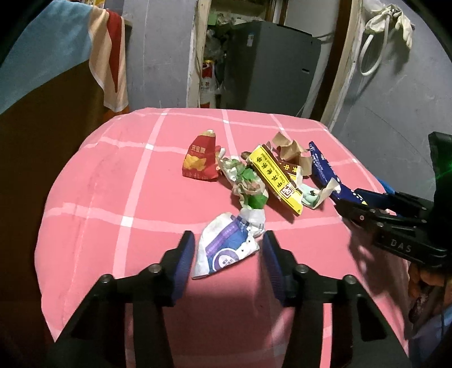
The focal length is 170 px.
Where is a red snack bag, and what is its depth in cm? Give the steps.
Position in the image: (200, 161)
Endpoints: (200, 180), (202, 132)
Span in the image = √((202 − 200)² + (180 − 132)²) = 48 px
True span ≈ 4.7 cm
Depth = focal length × true span ÷ span in the image = 170 × 4.7 ÷ 48 = 16.6 cm
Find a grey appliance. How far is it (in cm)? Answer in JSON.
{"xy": [271, 65], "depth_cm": 81.8}
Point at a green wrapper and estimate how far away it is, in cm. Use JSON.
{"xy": [249, 184], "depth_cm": 14.4}
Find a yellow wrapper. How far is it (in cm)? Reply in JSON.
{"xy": [278, 181], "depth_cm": 14.7}
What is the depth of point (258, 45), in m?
0.71
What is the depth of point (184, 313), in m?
0.09
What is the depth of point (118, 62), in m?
0.28
